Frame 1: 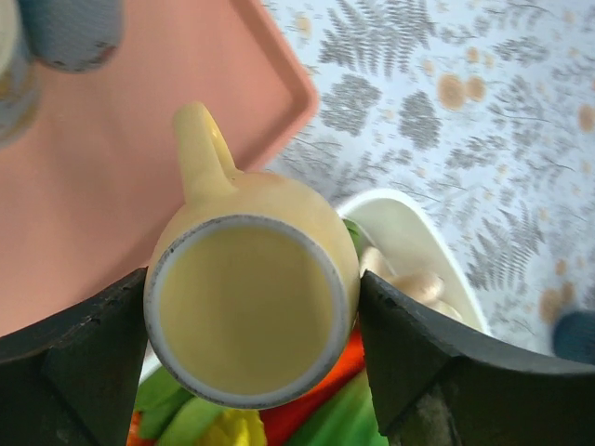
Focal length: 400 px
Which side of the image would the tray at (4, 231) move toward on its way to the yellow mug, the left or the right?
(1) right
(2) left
(1) right
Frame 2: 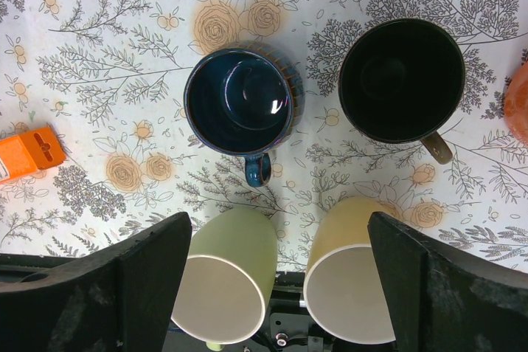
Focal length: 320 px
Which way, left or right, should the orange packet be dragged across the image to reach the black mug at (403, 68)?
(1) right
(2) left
(1) right
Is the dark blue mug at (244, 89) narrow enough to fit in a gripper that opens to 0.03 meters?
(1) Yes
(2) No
(2) No
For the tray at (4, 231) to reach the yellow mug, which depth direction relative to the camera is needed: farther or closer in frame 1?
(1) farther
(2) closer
(2) closer
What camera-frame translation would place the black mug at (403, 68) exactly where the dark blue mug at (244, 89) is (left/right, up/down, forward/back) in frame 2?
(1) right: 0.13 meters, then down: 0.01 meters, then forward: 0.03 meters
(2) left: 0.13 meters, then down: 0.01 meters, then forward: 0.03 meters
(2) left: 0.13 meters, then down: 0.01 meters, then forward: 0.03 meters
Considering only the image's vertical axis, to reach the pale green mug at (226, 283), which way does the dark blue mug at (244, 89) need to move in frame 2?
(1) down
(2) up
(1) down
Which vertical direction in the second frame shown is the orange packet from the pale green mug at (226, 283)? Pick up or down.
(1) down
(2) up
(2) up
